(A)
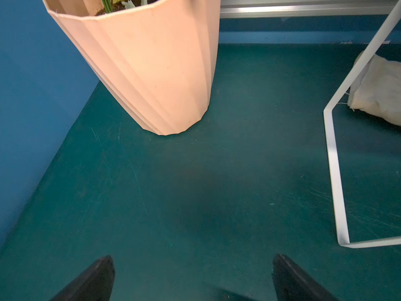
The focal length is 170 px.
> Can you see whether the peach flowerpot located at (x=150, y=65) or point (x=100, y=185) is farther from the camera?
Point (x=100, y=185).
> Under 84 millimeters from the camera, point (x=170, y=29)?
No.
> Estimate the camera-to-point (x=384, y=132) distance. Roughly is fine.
Around 258 millimeters.
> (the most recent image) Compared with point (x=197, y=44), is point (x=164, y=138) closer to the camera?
No.
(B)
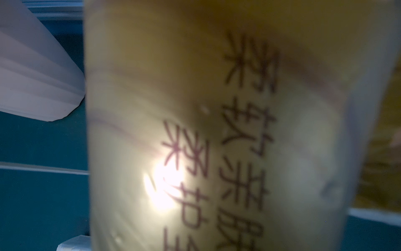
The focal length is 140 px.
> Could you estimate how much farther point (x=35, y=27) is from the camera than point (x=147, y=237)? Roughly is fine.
Around 176 millimeters.
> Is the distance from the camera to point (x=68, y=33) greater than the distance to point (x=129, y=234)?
Yes.
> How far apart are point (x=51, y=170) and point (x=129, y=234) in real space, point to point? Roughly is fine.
Around 369 millimeters.
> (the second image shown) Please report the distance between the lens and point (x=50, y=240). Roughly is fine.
Around 268 millimeters.
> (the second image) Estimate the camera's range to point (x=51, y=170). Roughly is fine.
Around 301 millimeters.
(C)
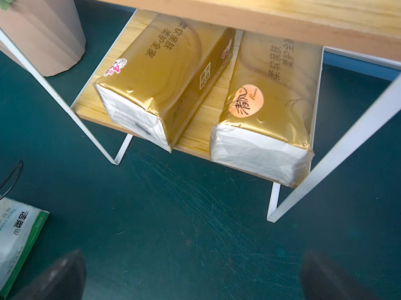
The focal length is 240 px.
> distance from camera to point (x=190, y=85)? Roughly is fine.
Around 228 millimeters.
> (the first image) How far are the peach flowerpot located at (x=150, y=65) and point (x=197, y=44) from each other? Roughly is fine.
Around 52 millimeters.
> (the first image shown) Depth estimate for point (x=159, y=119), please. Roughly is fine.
Around 241 millimeters.
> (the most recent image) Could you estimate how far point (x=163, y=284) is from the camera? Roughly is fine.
Around 356 millimeters.
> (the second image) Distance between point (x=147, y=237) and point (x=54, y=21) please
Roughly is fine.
Around 555 millimeters.
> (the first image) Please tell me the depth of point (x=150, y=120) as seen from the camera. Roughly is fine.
Around 242 millimeters.
